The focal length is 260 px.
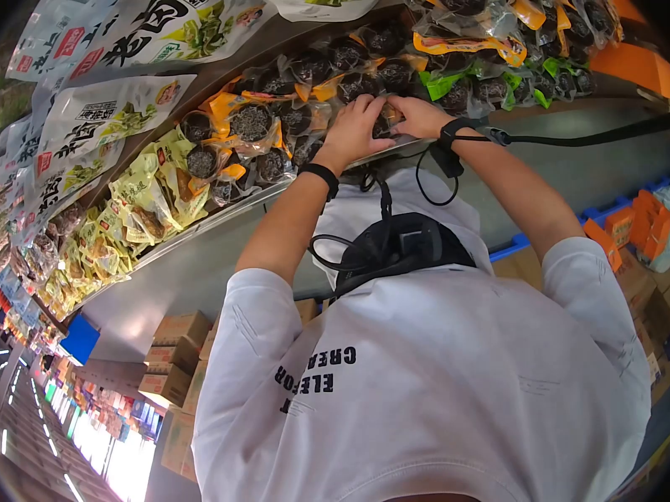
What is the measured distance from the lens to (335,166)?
398 mm

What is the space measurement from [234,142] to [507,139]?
51.5 centimetres

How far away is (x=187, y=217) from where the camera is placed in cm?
55.5

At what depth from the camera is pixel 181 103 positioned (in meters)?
0.357

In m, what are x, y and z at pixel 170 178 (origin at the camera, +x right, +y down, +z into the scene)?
(-0.382, -0.171, 0.493)

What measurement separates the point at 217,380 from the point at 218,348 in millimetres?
37

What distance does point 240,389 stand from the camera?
0.613 feet

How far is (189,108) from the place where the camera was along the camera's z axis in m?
0.400

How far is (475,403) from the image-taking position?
0.447 ft

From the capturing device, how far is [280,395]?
197 mm

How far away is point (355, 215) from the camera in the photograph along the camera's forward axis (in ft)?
1.791

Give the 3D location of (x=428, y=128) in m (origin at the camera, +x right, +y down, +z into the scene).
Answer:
(0.157, -0.206, 0.378)

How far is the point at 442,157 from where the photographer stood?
0.380m

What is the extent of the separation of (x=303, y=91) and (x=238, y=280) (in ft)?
1.277

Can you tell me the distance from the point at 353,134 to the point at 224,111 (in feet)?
0.908

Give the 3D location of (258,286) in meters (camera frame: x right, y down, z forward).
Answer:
(-0.081, 0.038, 0.264)
